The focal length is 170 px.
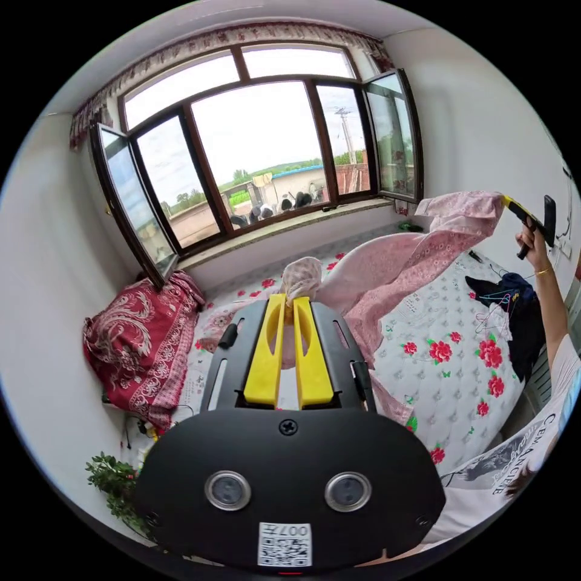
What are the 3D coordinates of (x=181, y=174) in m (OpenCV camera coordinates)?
(-0.957, -1.043, 1.051)

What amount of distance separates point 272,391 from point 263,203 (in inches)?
66.07

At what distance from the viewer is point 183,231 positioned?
139.1 centimetres

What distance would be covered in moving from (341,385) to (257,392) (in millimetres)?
35

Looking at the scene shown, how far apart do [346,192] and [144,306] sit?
204.5cm

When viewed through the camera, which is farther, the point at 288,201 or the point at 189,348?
the point at 288,201

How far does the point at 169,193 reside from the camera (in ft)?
3.666

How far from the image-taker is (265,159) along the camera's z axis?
46.84 inches

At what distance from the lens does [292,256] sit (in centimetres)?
157.5

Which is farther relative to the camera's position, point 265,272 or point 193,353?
point 265,272

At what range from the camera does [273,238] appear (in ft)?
4.627

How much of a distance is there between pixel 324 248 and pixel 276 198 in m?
0.657

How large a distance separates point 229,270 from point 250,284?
0.822 ft

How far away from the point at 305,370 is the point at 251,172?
1.653 meters

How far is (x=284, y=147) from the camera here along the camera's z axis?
1.151 meters

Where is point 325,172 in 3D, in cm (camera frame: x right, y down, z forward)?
(30.1, -114.6, 131.9)

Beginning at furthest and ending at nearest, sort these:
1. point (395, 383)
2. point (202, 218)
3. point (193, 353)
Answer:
1. point (202, 218)
2. point (193, 353)
3. point (395, 383)

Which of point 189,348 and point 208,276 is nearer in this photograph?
point 189,348

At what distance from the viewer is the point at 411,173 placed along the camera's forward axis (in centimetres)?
104.3

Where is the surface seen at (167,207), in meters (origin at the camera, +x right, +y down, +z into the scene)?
(-1.146, -0.811, 1.191)

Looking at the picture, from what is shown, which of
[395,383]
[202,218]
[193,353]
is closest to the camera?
[395,383]

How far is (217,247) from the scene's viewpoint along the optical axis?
4.738 feet

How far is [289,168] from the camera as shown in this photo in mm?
1290
